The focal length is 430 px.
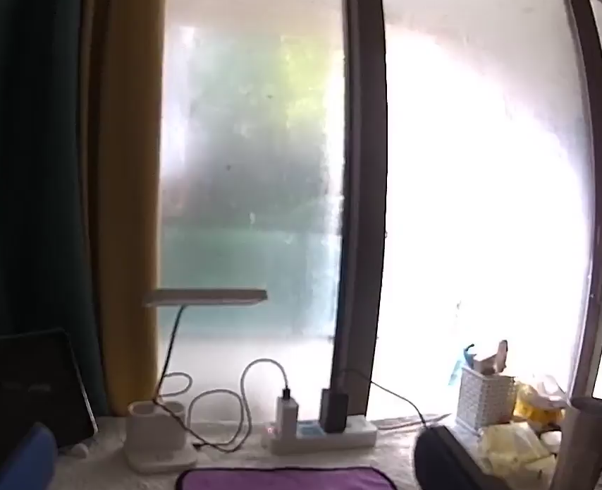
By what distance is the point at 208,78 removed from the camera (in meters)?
0.810

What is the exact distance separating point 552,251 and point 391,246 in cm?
52.9

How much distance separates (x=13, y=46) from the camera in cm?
54.6

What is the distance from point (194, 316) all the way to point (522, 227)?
2.719 feet

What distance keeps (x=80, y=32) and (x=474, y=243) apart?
89.7 cm

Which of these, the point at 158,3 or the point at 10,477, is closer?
the point at 10,477

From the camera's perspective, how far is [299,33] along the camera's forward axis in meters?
0.862

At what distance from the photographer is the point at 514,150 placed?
1000mm

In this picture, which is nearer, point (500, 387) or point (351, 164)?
point (500, 387)

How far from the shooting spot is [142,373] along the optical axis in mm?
644

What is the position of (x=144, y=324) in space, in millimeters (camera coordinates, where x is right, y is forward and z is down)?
(-244, 637, 122)

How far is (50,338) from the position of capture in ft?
1.828

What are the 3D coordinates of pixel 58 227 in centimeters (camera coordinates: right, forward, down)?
(-35.2, 56.5, -3.5)

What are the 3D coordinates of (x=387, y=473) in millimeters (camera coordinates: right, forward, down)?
(141, 572, 332)

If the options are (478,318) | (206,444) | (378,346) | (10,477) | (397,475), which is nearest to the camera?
(10,477)

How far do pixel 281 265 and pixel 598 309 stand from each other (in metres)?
0.985

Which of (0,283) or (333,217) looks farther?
(333,217)

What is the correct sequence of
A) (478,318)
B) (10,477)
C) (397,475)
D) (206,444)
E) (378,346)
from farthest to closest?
(478,318) > (378,346) > (206,444) > (397,475) > (10,477)

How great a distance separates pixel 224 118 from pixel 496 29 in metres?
0.802

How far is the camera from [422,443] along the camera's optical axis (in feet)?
0.327

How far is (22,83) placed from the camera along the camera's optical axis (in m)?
0.552

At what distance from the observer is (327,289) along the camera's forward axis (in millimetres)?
892

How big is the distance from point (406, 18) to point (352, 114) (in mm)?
317
